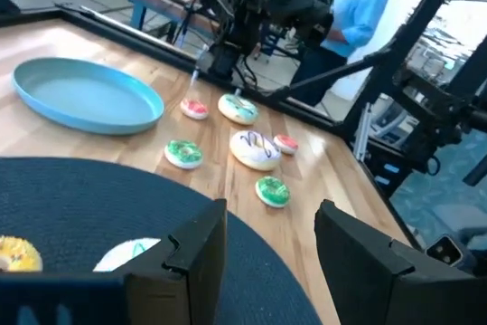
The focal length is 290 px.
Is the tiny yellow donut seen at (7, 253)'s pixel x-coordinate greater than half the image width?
no
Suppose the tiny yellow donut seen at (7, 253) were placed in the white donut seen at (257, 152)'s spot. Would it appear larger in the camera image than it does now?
no
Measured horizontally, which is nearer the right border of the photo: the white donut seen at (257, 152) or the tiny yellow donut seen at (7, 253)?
the white donut
